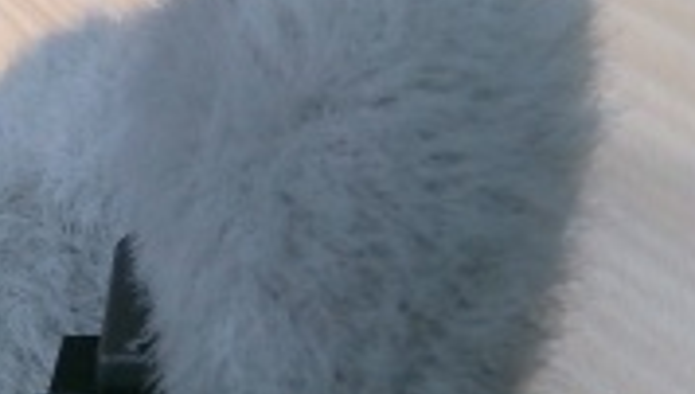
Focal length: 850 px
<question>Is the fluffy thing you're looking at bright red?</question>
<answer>No, it's a bluish grey rather than bright red.</answer>
<question>depth from camera for point column 638, row 368</question>
<answer>17.7 cm.</answer>
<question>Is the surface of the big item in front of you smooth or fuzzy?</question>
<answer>It is fuzzy, covered in short, soft-looking fibres.</answer>
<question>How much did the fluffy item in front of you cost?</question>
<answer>Can't tell from the photo.</answer>
<question>How far from the camera would you say the spot @ column 326, row 243 is?</question>
<answer>7.8 cm.</answer>
